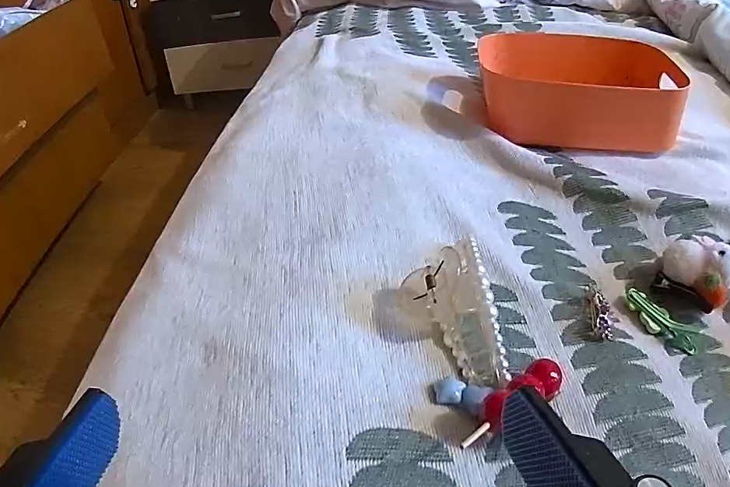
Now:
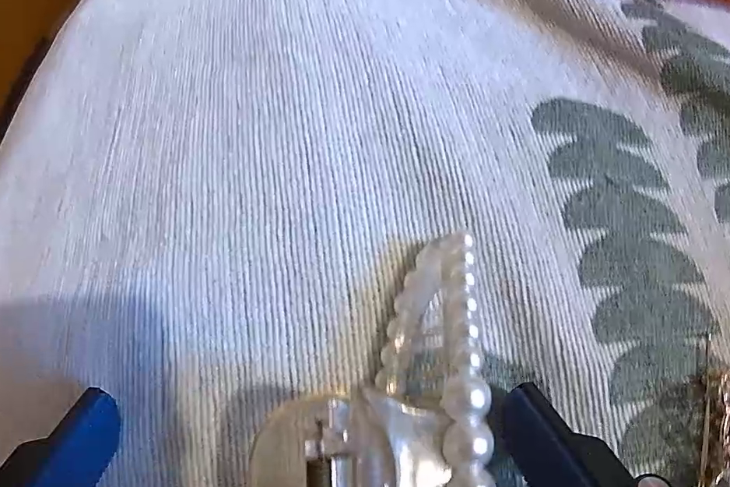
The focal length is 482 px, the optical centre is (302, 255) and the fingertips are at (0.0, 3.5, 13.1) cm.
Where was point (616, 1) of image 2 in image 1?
[542, 157]
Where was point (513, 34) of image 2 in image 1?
[489, 175]
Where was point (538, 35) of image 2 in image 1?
[501, 176]
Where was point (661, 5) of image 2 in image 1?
[569, 157]
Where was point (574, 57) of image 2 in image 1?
[519, 184]
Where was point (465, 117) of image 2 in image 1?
[468, 204]
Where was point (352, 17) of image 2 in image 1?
[414, 163]
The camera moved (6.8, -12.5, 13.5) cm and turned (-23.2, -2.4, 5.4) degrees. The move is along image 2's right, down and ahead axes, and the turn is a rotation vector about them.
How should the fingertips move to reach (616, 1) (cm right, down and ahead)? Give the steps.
Match in image 1: (542, 157)
Lens distortion: too large to triangulate
Estimated depth ≈ 13.7 cm
Right of the camera ≈ 12.1 cm
Down from the camera ≈ -9.8 cm
Offset = (right, down, depth) - fingertips = (12.1, -9.8, 13.7) - (0.0, 3.5, 13.1) = (12.1, -13.3, 0.6) cm
Between the fingers? no
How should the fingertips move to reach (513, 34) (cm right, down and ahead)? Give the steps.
Match in image 1: (489, 175)
Lens distortion: too large to triangulate
Estimated depth ≈ 15.1 cm
Right of the camera ≈ 7.7 cm
Down from the camera ≈ -8.1 cm
Offset = (right, down, depth) - fingertips = (7.7, -8.1, 15.1) - (0.0, 3.5, 13.1) = (7.7, -11.6, 2.0) cm
Between the fingers? no
